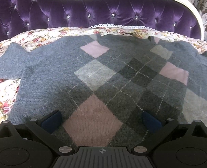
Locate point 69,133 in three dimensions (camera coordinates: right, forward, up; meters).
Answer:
(-0.033, 0.114, -0.048)

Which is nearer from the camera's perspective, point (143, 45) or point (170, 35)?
point (143, 45)

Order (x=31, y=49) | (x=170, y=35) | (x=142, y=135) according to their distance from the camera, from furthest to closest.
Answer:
(x=170, y=35) → (x=31, y=49) → (x=142, y=135)

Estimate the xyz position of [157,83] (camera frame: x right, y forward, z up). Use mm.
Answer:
(77, 169, 1)

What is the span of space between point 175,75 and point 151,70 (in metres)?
0.044

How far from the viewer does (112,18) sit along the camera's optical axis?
45.7cm

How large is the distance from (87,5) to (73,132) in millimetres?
491

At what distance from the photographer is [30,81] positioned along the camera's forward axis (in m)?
0.173

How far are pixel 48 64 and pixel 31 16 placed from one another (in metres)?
0.387

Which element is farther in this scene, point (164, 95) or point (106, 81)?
point (106, 81)

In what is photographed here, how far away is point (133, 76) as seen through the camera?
18.8 centimetres

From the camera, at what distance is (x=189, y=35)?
1.524 feet

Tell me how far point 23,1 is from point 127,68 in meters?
0.534

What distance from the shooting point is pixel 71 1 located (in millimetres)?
434

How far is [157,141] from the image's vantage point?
0.066 m

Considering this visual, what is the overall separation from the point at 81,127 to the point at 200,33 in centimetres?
68.7

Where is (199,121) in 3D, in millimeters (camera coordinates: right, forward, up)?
(79, 79, -31)

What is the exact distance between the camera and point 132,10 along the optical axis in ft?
1.423

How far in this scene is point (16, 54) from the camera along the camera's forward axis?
224mm

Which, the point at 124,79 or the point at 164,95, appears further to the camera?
the point at 124,79

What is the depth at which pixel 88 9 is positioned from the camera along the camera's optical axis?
1.467 ft

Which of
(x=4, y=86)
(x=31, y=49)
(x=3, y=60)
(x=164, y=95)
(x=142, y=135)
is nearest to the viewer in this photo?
(x=142, y=135)

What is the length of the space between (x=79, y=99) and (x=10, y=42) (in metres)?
0.434
